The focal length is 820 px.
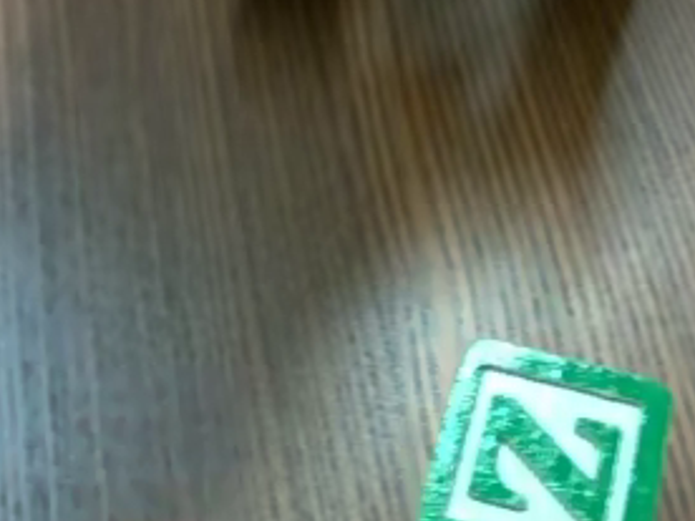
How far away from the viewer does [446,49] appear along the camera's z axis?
18.2 centimetres

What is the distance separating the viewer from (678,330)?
0.478ft

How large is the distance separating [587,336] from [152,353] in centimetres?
8.1

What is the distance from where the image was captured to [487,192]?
6.45 inches

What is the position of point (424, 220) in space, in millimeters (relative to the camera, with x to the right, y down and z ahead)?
(16, -8, 162)

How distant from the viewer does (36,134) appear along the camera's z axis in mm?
183

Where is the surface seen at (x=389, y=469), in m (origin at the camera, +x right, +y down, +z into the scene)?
(0.007, 0.036, 0.139)

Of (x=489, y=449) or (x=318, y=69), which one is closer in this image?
(x=489, y=449)

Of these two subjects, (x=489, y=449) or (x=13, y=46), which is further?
(x=13, y=46)

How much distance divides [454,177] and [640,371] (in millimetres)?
53

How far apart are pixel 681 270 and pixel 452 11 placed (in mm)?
79

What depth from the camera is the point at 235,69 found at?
0.608 feet

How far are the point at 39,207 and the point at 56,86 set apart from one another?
0.031 meters

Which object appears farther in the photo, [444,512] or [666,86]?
[666,86]

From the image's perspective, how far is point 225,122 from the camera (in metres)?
0.179

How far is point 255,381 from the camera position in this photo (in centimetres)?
15.0

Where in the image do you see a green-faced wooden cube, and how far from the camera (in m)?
[540, 479], 0.106 m

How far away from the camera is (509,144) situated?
169mm
